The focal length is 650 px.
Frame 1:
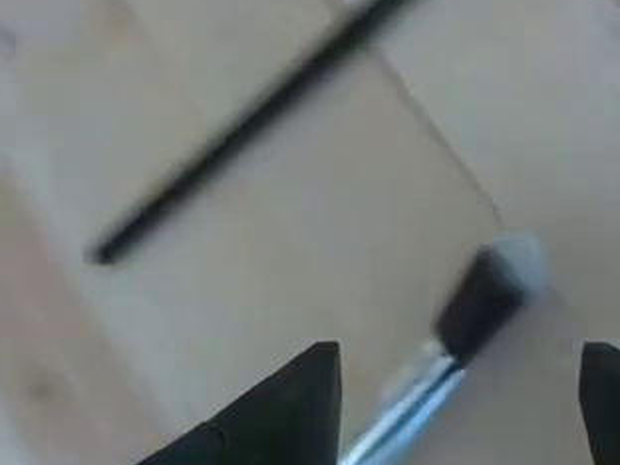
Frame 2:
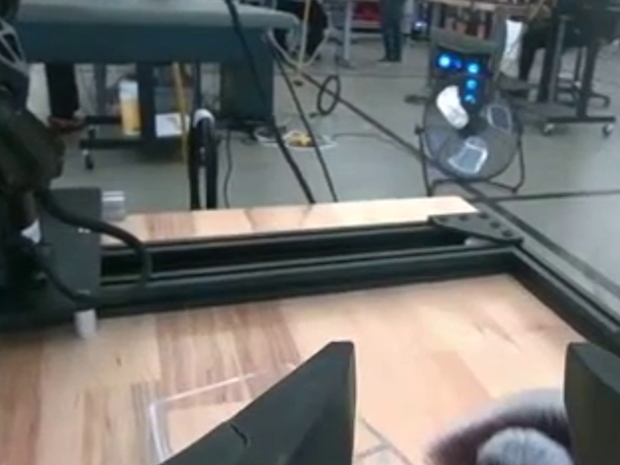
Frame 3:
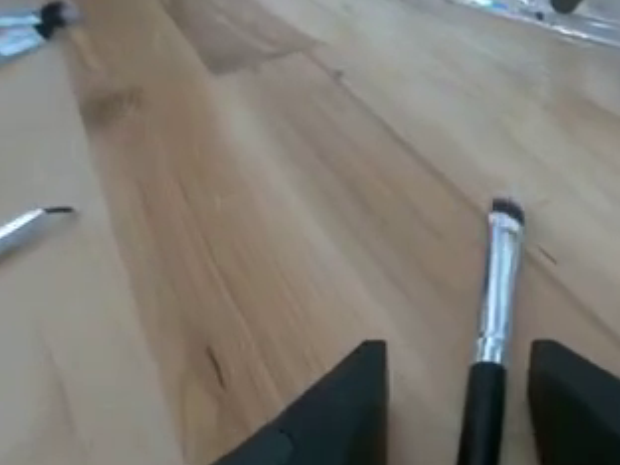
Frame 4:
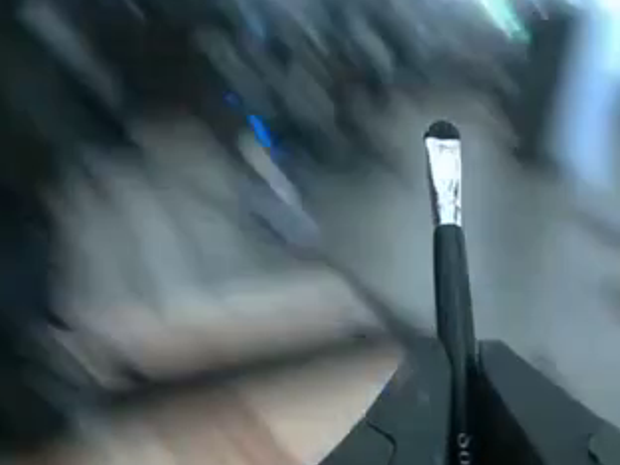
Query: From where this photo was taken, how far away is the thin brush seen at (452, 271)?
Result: approximately 103 mm
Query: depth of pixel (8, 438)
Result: approximately 459 mm
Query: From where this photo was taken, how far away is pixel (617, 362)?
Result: approximately 2409 mm
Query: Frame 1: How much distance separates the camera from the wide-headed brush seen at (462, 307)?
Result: approximately 131 mm
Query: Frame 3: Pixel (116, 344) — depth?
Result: approximately 143 mm
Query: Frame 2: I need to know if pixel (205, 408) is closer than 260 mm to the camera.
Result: nope
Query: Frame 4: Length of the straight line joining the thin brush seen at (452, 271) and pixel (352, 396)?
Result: approximately 478 mm
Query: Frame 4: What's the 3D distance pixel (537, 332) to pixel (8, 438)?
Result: approximately 2461 mm
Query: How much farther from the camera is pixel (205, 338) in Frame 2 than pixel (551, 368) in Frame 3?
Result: 317 mm
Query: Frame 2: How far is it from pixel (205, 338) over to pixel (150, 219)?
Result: approximately 196 mm
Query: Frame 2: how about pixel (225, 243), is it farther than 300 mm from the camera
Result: yep
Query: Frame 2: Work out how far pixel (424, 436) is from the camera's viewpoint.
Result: approximately 322 mm
